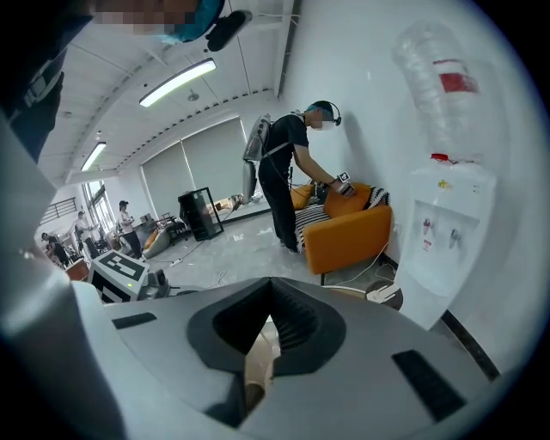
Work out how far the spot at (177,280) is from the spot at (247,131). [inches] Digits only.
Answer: 127.4
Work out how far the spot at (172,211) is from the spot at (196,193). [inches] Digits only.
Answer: 69.0
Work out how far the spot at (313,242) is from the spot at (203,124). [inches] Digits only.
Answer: 141.6
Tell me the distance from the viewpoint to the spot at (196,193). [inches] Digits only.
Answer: 92.5
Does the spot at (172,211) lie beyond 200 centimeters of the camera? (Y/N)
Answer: Y
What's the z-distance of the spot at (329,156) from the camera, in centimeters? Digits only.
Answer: 146.7
